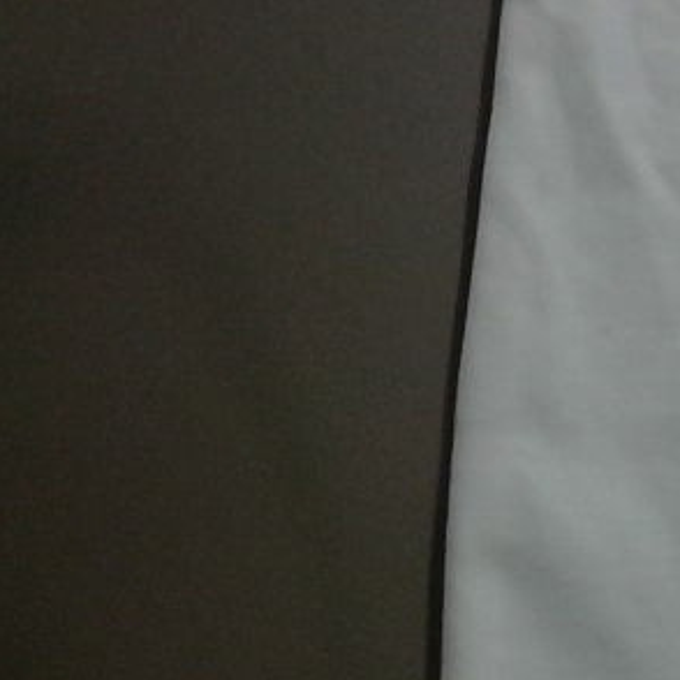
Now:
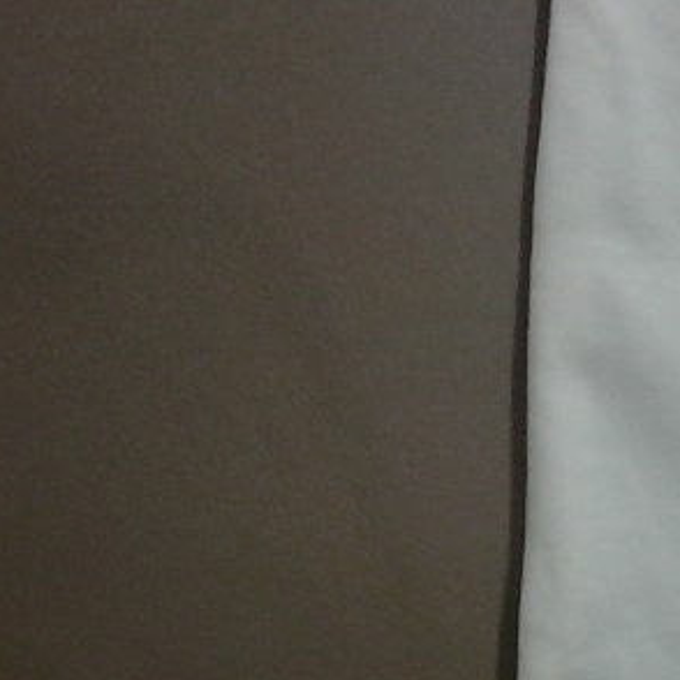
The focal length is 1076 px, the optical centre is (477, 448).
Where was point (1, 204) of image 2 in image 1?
out of view
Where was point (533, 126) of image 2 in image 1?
[459, 326]
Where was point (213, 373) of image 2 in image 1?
[142, 563]
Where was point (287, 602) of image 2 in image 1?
out of view
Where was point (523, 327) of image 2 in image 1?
[443, 521]
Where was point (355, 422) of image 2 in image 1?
[277, 612]
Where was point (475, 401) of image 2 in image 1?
[394, 593]
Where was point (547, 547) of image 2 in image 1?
out of view
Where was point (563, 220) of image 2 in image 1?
[485, 418]
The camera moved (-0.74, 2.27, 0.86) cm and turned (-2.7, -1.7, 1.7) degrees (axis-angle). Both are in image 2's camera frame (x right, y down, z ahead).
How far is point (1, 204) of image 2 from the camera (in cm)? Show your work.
Same point in image 1: out of view, so can't triangulate
Estimated depth ≈ 16.1 cm
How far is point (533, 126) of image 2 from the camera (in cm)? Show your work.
Same point in image 1: (459, 326)
Lens distortion: small
Without the rotation = (459, 326) rotated by (2.7, 1.7, -1.7) degrees = (487, 274)
Shift in y = 274 − 126 = 148 px
Pixels from centre = 274 − 448 = -174 px
Depth = (focal length × move down − pixels from centre × move ahead) / shift = (1076 × 2.27 − (-174) × 0.86) / 148 = (2442.52 − (-149.64)) / 148 = 2592.16 / 148 = 17.5 cm
